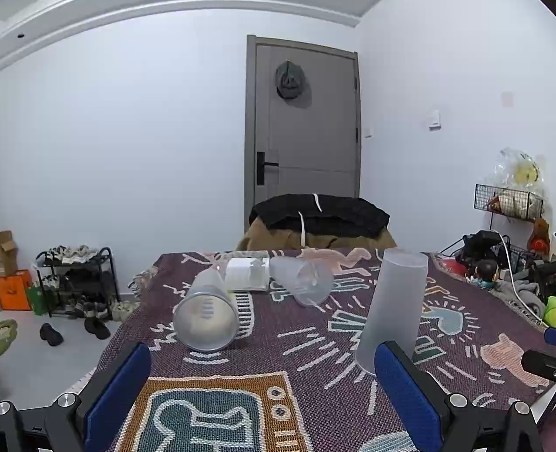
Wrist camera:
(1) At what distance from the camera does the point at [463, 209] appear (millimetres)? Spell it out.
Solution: One thousand twenty-two millimetres.
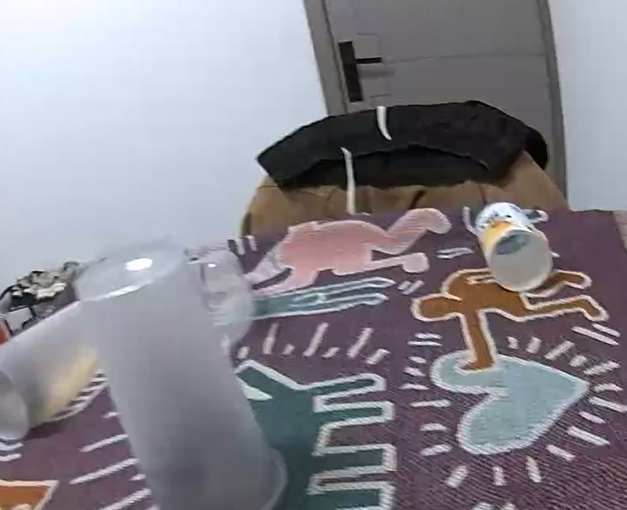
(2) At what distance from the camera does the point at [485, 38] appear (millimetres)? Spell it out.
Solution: One thousand six hundred three millimetres.
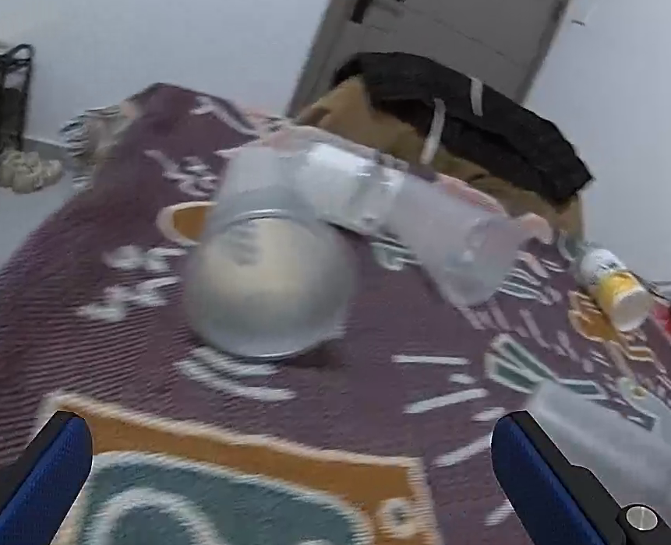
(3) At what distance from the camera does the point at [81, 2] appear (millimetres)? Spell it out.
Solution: One thousand three hundred forty-five millimetres.
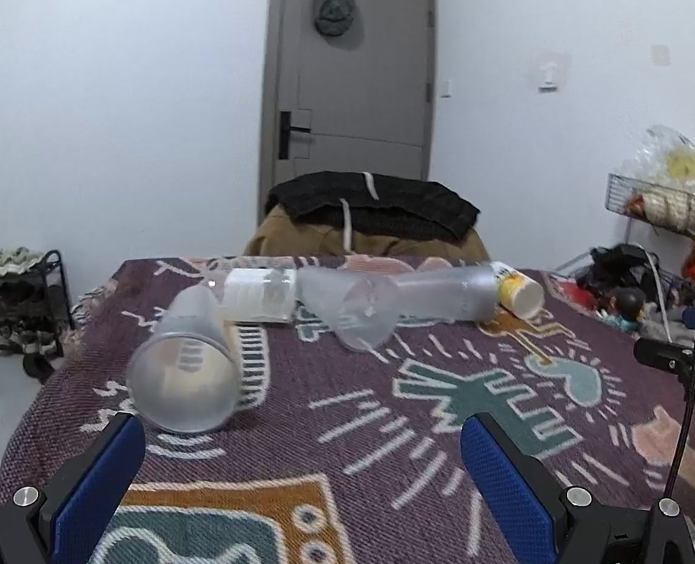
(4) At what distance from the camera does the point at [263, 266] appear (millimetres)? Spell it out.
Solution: Five hundred sixty-five millimetres.
